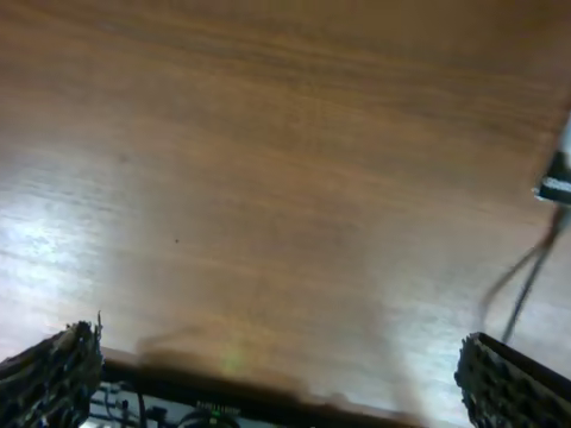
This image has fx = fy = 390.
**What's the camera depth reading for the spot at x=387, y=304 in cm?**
About 35.9 cm

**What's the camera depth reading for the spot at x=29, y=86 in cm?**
About 30.7 cm

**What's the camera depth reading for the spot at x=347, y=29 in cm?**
About 27.8 cm

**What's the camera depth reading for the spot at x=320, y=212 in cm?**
About 33.0 cm

